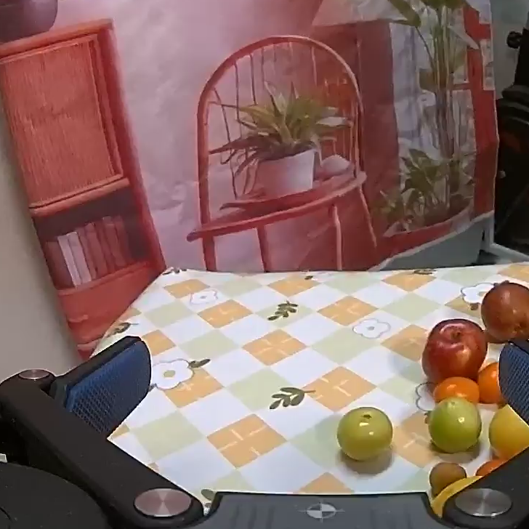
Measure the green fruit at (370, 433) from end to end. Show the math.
True size ~ 4.5 cm
Edge pixels: (337, 433), (392, 433)
Size in the image = 392 - 337 = 55 px
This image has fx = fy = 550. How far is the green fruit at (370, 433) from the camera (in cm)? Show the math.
Depth = focal length * true size / size in the image = 550 * 4.5 / 55 = 45.0 cm
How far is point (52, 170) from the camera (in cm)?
84.3
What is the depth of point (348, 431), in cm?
42.1
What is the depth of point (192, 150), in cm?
100.1
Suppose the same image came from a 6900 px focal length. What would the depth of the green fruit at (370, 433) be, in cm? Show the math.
Depth = focal length * true size / size in the image = 6900 * 4.5 / 55 = 564.5 cm
